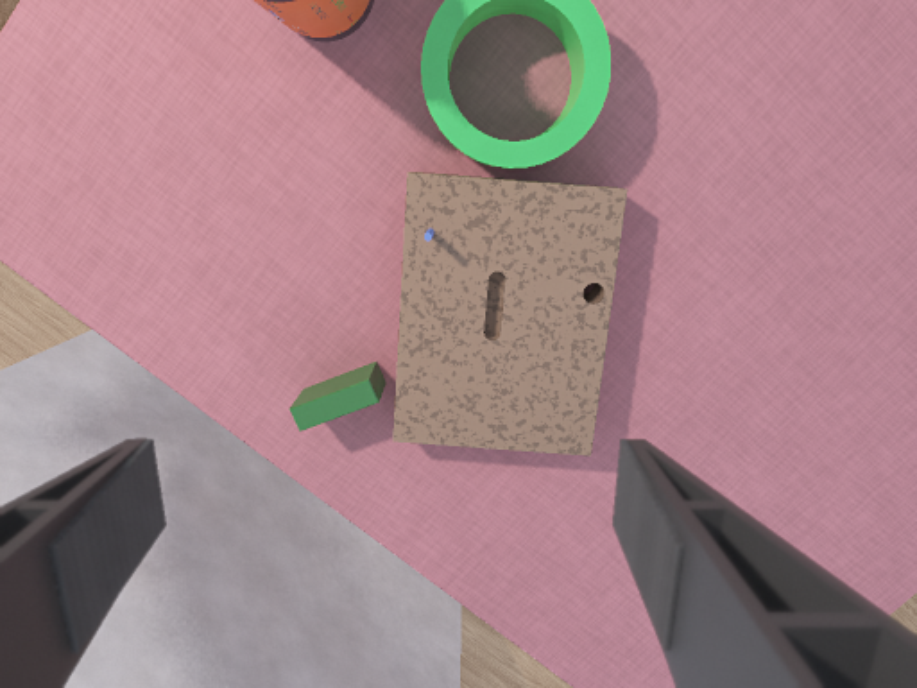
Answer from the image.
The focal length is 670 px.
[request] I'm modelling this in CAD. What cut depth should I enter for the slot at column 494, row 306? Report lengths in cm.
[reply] 1.0
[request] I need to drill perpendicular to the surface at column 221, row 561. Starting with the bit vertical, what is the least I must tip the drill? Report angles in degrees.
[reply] 90
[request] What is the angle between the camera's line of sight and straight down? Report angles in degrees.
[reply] 15
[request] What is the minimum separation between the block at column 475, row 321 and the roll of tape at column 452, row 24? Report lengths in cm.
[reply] 0.7
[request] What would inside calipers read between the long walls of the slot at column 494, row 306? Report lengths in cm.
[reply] 1.1
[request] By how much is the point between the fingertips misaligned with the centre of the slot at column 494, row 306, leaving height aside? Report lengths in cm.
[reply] 4.5
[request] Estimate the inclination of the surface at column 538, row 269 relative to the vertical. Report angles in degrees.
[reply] 90
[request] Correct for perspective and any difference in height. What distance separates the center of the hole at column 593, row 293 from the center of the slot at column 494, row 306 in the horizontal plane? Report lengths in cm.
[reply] 6.2
